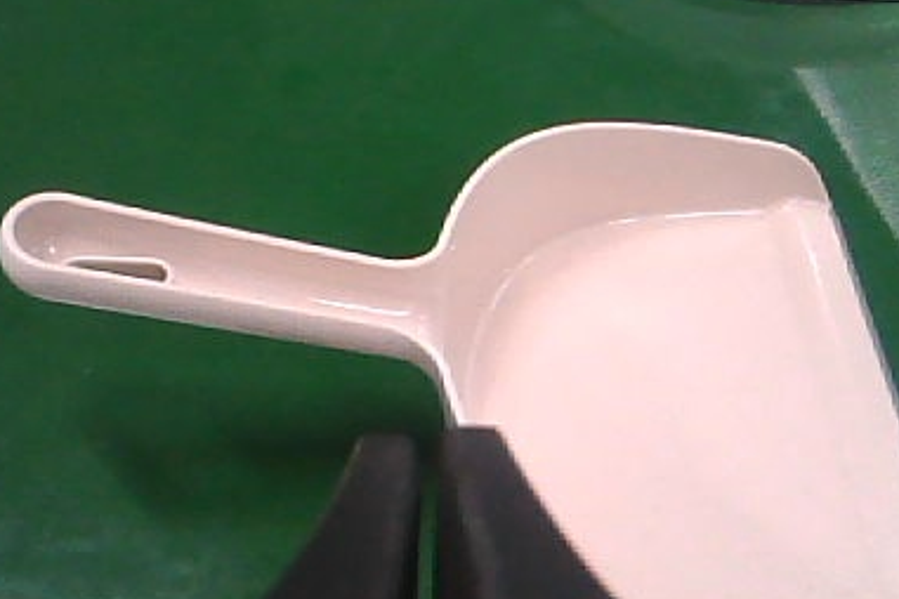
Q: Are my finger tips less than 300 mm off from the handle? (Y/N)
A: Y
